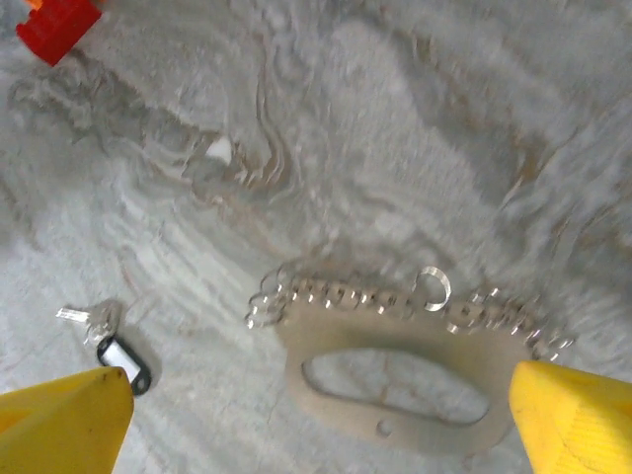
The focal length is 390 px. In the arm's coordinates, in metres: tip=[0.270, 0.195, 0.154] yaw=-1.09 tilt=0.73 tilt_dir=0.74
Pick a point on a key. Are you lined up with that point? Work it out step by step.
Key: pixel (114, 344)
Where the gripper would land if it went straight down: (375, 357)
Gap right in the picture ~ -0.176 m
Gap up in the picture ~ 0.011 m
Picture right, in the arm's axes = (cos(yaw), sin(yaw)) = (cos(-1.09), sin(-1.09)) = (0.462, -0.887)
Picture up, in the arm's axes = (-sin(yaw), cos(yaw)) = (0.887, 0.462)
Move = gap right * picture right + gap up * picture up = -0.176 * (0.462, -0.887) + 0.011 * (0.887, 0.462) = (-0.072, 0.161) m
New position = tip + move = (0.270, 0.195) + (-0.072, 0.161) = (0.198, 0.356) m
Distance to move = sqrt((-0.072)**2 + 0.161**2) = 0.176 m
Lined up (within 0.02 m)? 0.176 >= 0.02, so no
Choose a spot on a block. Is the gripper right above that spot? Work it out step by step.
Block: pixel (58, 24)
Where the gripper would land if it went straight down: (375, 357)
Gap right in the picture ~ -0.241 m
Gap up in the picture ~ 0.268 m
Picture right, in the arm's axes = (cos(yaw), sin(yaw)) = (cos(-1.09), sin(-1.09)) = (0.462, -0.887)
Picture up, in the arm's axes = (-sin(yaw), cos(yaw)) = (0.887, 0.462)
Move = gap right * picture right + gap up * picture up = -0.241 * (0.462, -0.887) + 0.268 * (0.887, 0.462) = (0.126, 0.338) m
New position = tip + move = (0.270, 0.195) + (0.126, 0.338) = (0.396, 0.533) m
Distance to move = sqrt(0.126**2 + 0.338**2) = 0.361 m
Lined up (within 0.02 m)? 0.361 >= 0.02, so no
